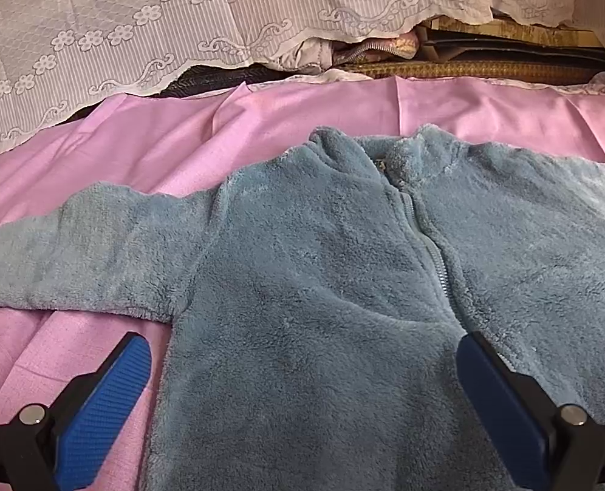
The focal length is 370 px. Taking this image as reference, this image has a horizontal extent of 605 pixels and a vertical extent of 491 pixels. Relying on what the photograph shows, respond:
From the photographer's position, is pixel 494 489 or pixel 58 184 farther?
pixel 58 184

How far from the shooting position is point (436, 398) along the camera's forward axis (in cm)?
14.7

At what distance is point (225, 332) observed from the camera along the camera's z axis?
0.20m

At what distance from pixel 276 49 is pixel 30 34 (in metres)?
0.49

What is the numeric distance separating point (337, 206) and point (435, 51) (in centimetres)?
49.7

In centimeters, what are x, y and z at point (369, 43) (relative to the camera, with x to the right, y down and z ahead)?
(11.7, -35.2, 57.8)

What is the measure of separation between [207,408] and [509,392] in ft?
0.45

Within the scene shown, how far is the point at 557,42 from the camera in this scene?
0.54m

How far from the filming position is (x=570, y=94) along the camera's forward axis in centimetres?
42.6

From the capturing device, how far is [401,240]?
0.23 metres

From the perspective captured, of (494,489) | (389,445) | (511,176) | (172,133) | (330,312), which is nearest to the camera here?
(494,489)

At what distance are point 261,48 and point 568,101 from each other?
50.6 centimetres

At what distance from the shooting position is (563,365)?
151 millimetres

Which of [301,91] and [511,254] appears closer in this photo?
[511,254]

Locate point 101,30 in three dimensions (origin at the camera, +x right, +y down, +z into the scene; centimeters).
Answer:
(-36.9, -39.0, 52.9)

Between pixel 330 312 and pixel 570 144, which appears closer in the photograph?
pixel 330 312

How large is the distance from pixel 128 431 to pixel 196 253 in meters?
0.12

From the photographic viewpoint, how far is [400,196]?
279mm

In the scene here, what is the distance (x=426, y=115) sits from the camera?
414 mm

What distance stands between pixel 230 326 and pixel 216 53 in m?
0.56

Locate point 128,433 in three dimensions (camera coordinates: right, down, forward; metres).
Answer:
(-0.089, 0.097, 0.159)

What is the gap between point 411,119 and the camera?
41.4 centimetres

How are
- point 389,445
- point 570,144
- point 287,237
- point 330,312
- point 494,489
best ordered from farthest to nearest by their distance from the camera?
point 570,144
point 287,237
point 330,312
point 389,445
point 494,489
